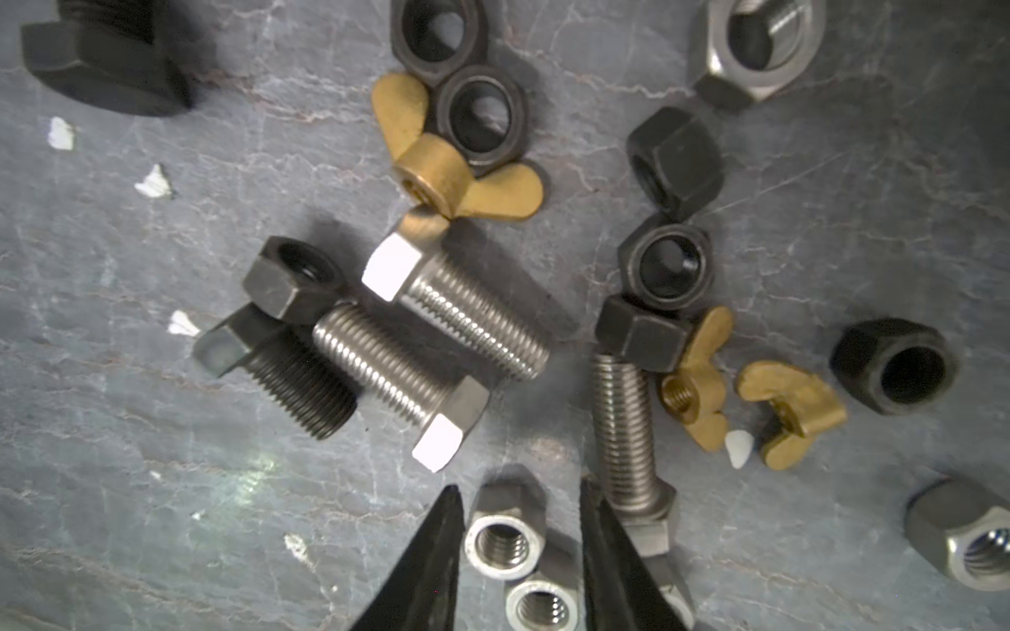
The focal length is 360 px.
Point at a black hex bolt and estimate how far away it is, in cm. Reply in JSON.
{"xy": [92, 56], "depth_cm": 7.9}
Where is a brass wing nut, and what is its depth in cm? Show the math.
Position in the image: (433, 174)
Edge pixels: (372, 104), (519, 219)
Size in pixels = √((519 - 372)² + (219 - 104)²) = 187 px
Real size ≈ 4.5 cm
Distance = focal length · real size / size in pixels = 360 · 4.5 / 187 = 8.7 cm
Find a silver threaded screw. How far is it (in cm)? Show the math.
Position in the image: (622, 417)
Edge pixels: (595, 435), (652, 427)
Size in pixels = √((652 - 595)² + (435 - 427)²) = 58 px
Real size ≈ 1.6 cm
Distance = focal length · real size / size in pixels = 360 · 1.6 / 58 = 9.9 cm
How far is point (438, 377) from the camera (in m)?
0.102
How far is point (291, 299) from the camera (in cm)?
8.8
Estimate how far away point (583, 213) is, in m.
0.098
